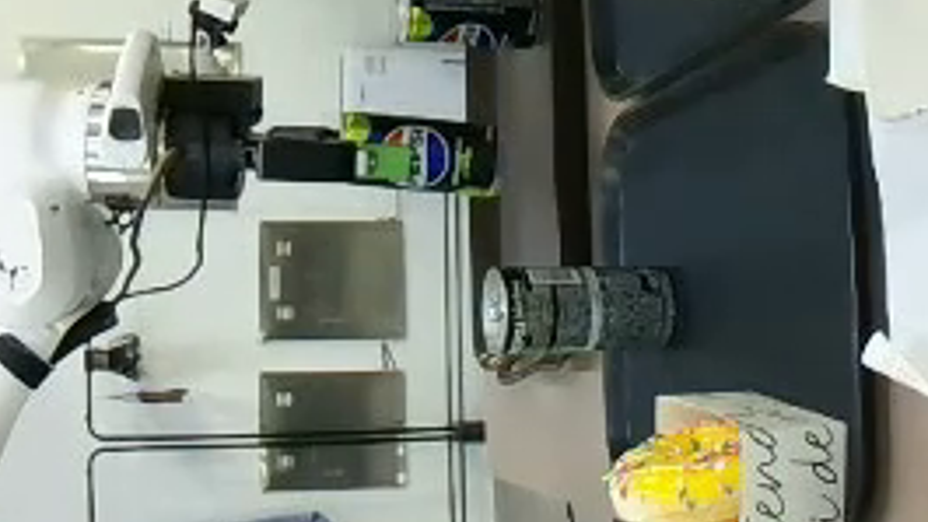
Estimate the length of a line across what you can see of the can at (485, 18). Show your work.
True size ≈ 11.5 cm
Endpoints: (399, 10), (538, 24)
Apparent size = √((538 - 399)² + (24 - 10)²) = 140 px
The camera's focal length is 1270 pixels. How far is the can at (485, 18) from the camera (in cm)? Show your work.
Depth = focal length · true size / apparent size = 1270 · 11.5 / 140 = 104.3 cm
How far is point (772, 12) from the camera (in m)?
0.655
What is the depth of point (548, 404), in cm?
103.4
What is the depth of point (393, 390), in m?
3.600
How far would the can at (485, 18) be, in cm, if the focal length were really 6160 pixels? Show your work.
Depth = focal length · true size / apparent size = 6160 · 11.5 / 140 = 506.0 cm
